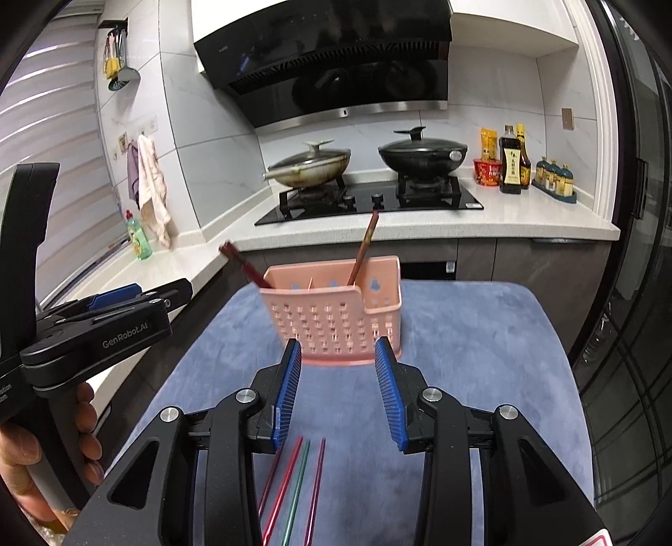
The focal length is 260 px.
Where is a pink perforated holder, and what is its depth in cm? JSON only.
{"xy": [337, 323], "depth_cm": 34.2}
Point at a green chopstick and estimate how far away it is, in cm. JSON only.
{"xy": [304, 458], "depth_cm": 26.4}
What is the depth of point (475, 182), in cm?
95.2
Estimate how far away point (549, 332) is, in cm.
34.0
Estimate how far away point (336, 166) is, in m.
0.847
